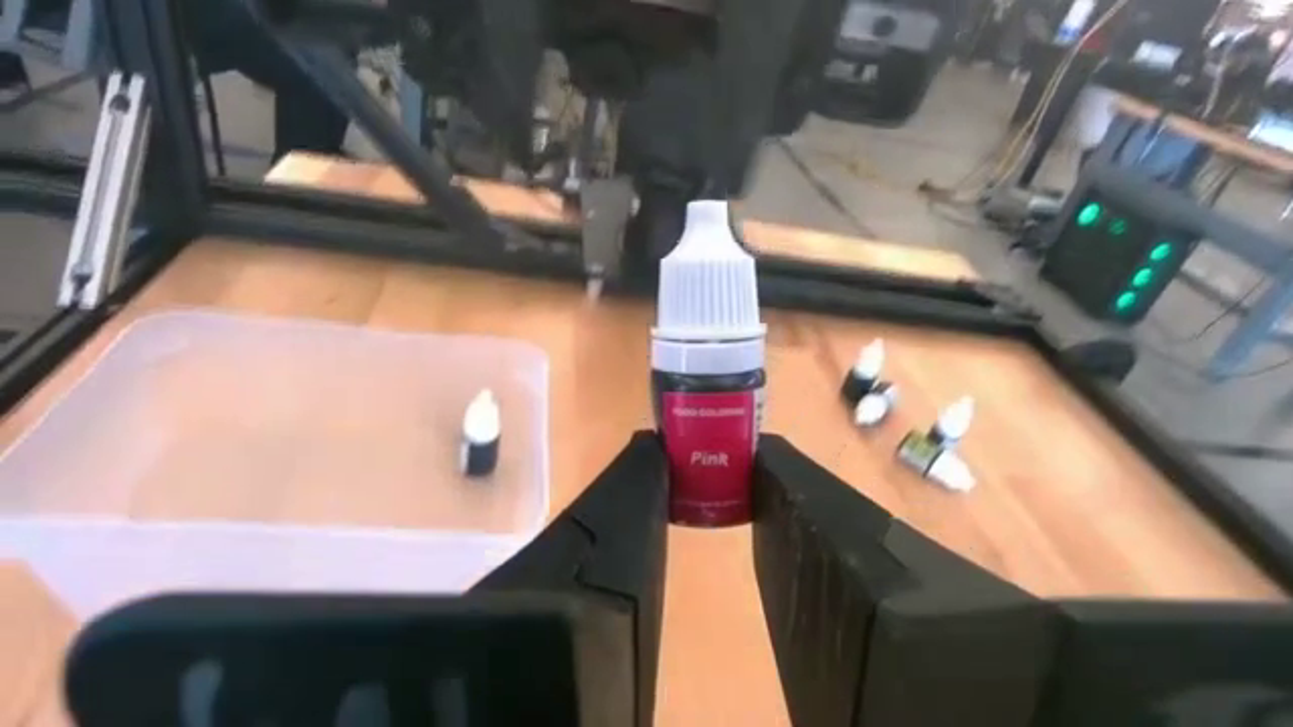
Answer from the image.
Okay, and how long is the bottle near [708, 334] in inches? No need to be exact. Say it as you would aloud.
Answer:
Two inches.
